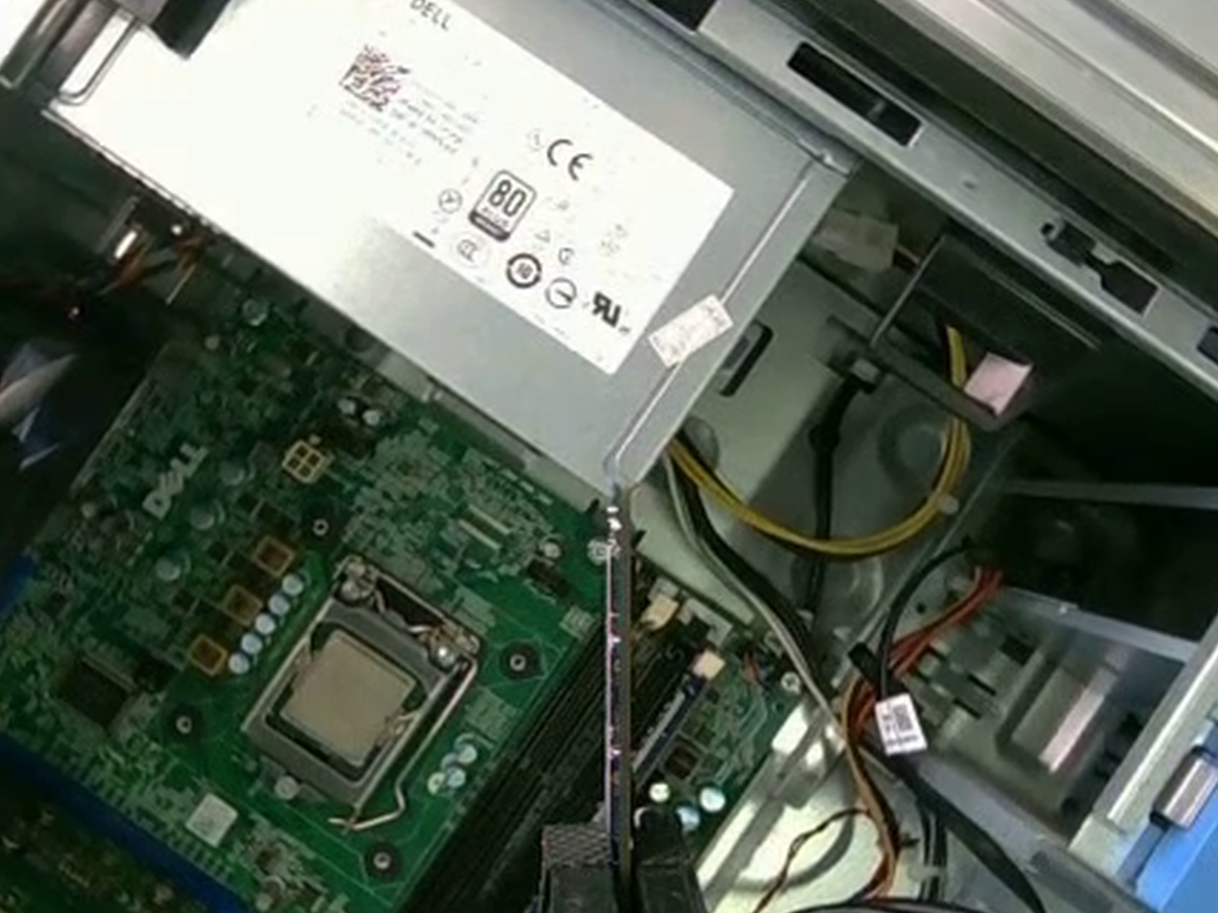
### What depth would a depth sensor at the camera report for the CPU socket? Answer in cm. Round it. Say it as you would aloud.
thirty-five centimetres

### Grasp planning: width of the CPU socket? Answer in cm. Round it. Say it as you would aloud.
five centimetres

